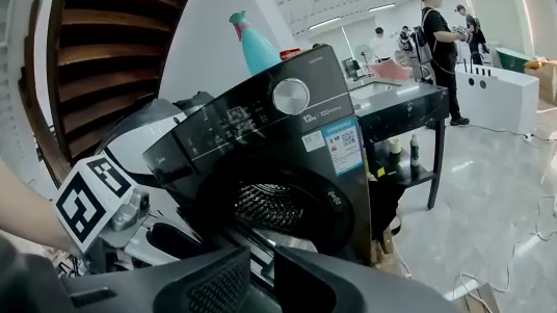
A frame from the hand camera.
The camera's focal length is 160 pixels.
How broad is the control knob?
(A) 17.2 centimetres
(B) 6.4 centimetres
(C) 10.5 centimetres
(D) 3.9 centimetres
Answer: B
